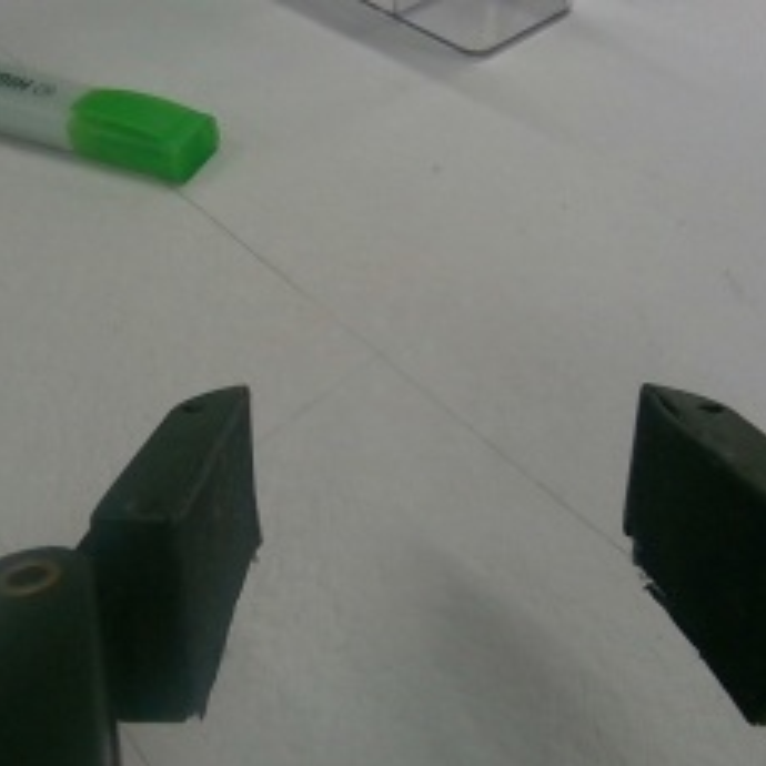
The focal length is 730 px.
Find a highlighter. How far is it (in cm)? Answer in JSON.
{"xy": [48, 111], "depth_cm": 22.4}
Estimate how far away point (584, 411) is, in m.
0.172
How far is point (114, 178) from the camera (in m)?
0.225
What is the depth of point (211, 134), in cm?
22.5
